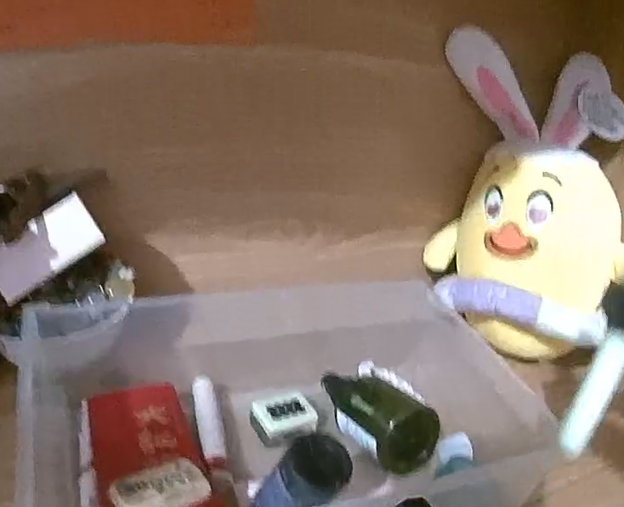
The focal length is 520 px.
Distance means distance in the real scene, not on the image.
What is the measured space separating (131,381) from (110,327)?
0.04 meters

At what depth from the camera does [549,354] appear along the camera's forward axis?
1.284ft

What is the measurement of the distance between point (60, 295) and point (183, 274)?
12.1 cm

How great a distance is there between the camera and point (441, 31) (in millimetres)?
409

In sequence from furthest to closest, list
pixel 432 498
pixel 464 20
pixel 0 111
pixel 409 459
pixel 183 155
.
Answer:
pixel 464 20 > pixel 183 155 > pixel 0 111 > pixel 409 459 > pixel 432 498

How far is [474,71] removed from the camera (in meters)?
0.41

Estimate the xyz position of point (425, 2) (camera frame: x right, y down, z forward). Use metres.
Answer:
(0.103, -0.208, 0.392)

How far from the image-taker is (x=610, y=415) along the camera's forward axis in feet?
1.25

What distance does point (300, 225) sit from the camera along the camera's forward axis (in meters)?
0.43

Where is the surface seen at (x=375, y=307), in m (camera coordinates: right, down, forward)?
(0.043, 0.035, 0.347)

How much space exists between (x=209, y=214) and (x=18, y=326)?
169mm

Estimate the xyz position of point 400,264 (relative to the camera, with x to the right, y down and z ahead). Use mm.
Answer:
(85, 9, 495)

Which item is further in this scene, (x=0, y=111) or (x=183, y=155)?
(x=183, y=155)

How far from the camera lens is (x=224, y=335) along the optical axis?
306 millimetres

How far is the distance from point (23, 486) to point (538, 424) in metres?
0.25

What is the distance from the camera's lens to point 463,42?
1.322 feet

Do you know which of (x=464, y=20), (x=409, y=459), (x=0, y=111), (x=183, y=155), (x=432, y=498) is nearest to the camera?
(x=432, y=498)

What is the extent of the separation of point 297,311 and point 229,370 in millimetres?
57

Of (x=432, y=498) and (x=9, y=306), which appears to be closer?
(x=432, y=498)

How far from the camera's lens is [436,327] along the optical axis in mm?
338

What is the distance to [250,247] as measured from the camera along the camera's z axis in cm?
42.1

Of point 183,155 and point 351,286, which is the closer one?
point 351,286

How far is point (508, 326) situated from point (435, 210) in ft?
0.46
